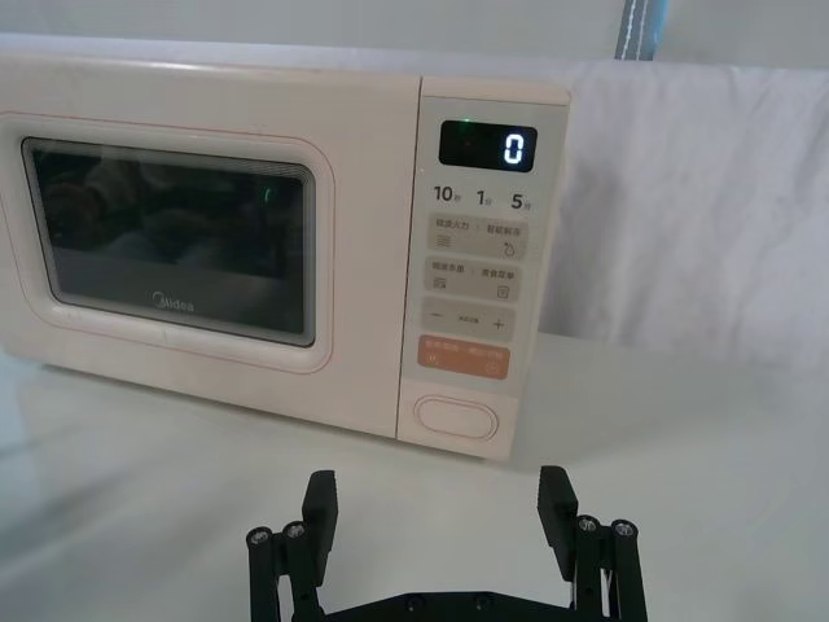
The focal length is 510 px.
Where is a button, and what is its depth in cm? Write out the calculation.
Pixel: (456, 415)
Edges: (413, 410), (497, 425)
Apparent size = √((497 − 413)² + (425 − 410)²) = 85 px
Actual size ≈ 5.8 cm
Distance = focal length × actual size / apparent size = 510 × 5.8 / 85 = 34.8 cm
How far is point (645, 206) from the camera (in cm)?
61.1
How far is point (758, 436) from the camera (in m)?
0.425
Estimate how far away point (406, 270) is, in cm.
31.6
